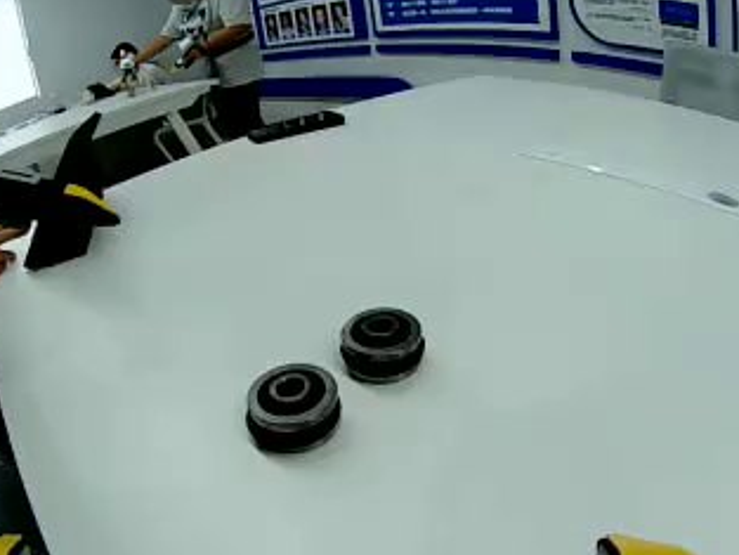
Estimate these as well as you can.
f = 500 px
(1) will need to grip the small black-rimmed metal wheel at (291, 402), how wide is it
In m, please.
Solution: Close to 0.040 m.
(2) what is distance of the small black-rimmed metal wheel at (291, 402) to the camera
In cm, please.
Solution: Estimated at 21.5 cm.
